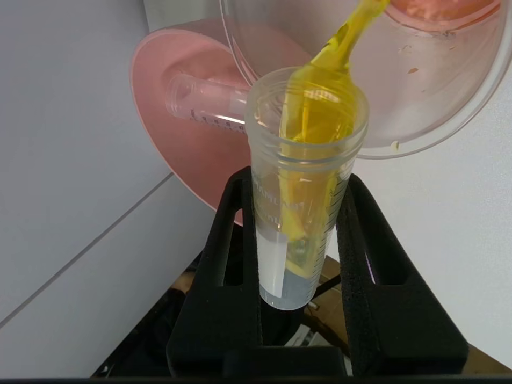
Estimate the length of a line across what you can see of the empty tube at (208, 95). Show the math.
Real span ≈ 2.8 cm
Edge pixels: (202, 122), (212, 81)
Span in the image = √((212 − 202)² + (122 − 81)²) = 42 px
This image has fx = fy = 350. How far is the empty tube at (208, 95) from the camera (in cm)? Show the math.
Depth = focal length × real span ÷ span in the image = 350 × 2.8 ÷ 42 = 23.3 cm
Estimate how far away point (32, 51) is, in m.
0.23
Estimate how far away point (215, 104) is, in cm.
23.5
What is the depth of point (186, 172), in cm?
27.9
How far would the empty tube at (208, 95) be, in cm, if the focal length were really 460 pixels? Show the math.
Depth = focal length × real span ÷ span in the image = 460 × 2.8 ÷ 42 = 30.7 cm
